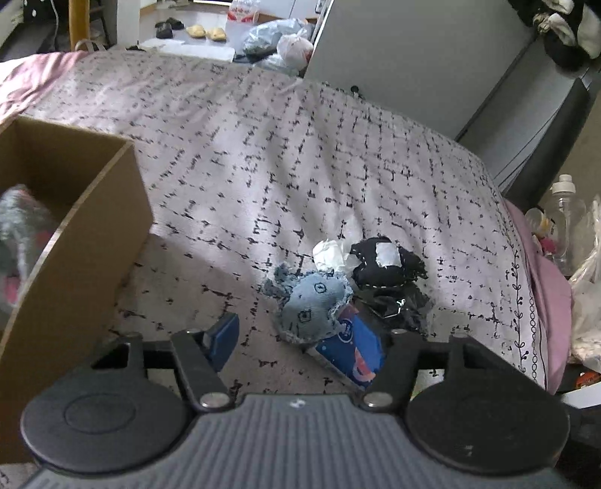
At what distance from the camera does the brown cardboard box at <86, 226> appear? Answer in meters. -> Roughly 0.108 m from the viewpoint.
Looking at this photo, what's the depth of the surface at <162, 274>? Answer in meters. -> Roughly 0.186 m from the viewpoint.
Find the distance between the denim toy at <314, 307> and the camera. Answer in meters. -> Approximately 0.184 m.
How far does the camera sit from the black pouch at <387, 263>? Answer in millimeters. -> 206 mm from the camera.
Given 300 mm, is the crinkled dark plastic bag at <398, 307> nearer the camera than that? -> Yes.
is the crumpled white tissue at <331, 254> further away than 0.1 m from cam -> Yes.
